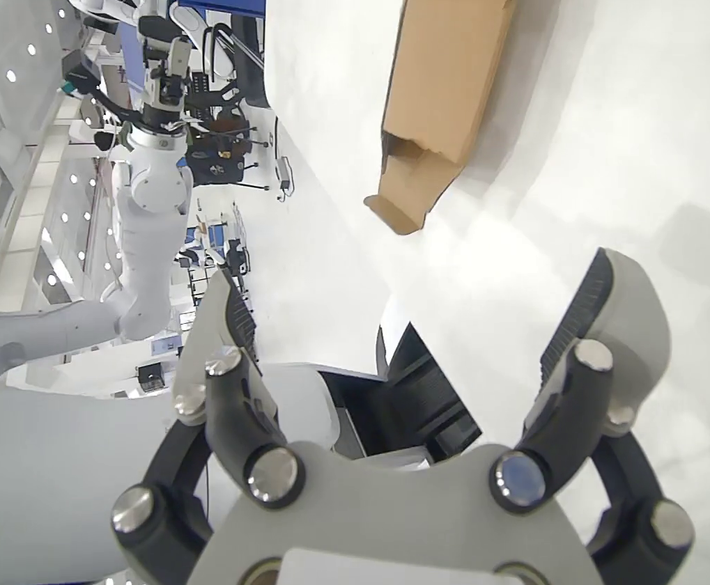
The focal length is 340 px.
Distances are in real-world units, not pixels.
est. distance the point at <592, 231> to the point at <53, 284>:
6.82 metres
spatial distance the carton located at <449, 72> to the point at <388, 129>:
0.06 metres
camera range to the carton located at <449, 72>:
0.17 metres
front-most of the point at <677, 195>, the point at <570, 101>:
the point at <677, 195>
